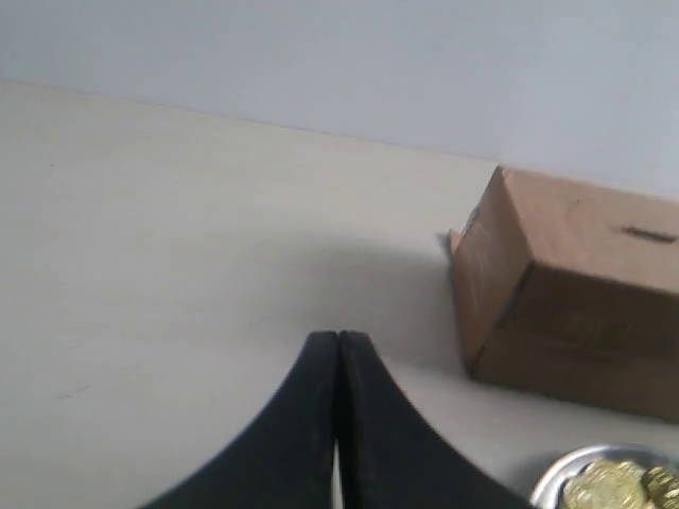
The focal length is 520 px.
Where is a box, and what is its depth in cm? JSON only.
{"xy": [562, 287], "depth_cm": 32.3}
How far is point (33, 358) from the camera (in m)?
0.32
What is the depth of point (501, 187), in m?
0.40
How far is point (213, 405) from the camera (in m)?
0.32
